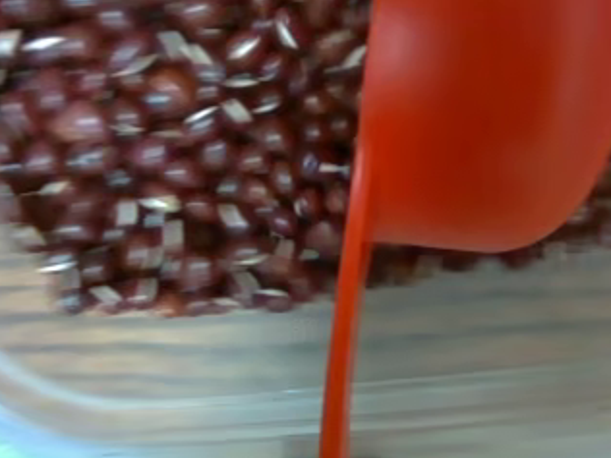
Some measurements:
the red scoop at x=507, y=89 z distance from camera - 0.085 m
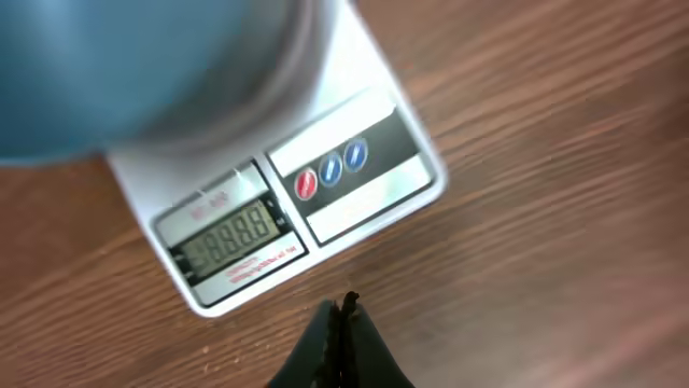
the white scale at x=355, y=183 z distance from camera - 0.175 m
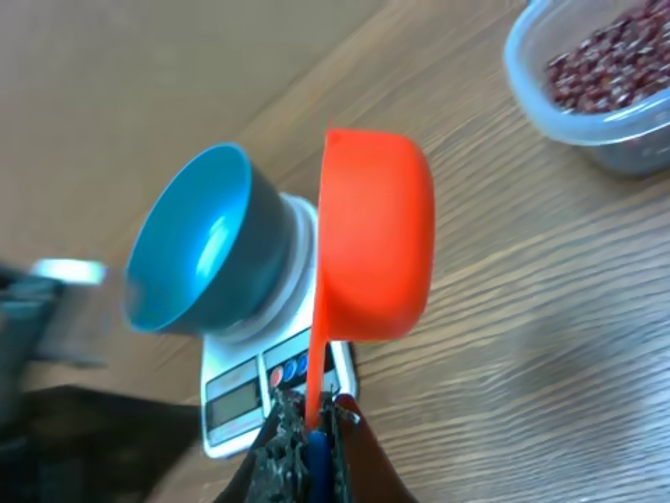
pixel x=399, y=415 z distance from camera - 0.289 m
